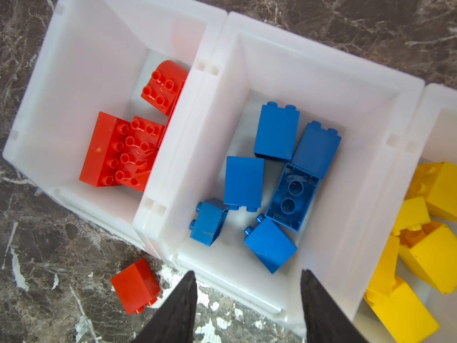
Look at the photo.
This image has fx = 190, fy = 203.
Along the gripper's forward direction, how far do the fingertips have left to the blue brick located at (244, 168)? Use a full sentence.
The gripper's remaining advance to be level with the blue brick located at (244, 168) is 8.3 cm.
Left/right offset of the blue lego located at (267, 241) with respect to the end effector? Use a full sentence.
The horizontal offset in the image from the tool tip to the blue lego located at (267, 241) is 1.9 cm right.
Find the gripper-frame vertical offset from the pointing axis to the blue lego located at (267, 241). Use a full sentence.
The up/down move of the end effector in its own frame that lines it up with the blue lego located at (267, 241) is 4.3 cm down.
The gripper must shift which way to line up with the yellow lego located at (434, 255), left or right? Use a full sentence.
Relative to the end effector, the yellow lego located at (434, 255) falls on the right.
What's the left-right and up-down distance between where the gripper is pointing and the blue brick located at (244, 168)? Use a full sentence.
To center the blue brick located at (244, 168) on the tool axis, the gripper moves 0.1 cm left and 1.8 cm up.
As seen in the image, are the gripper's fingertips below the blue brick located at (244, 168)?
Yes.
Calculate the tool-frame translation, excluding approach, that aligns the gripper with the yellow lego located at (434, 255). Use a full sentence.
In the gripper's frame, pointing the fingers straight at the yellow lego located at (434, 255) calls for a shift of 14.1 cm right and 2.8 cm down.
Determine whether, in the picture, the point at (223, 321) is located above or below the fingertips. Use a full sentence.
The point at (223, 321) appears below the fingertips in the picture.
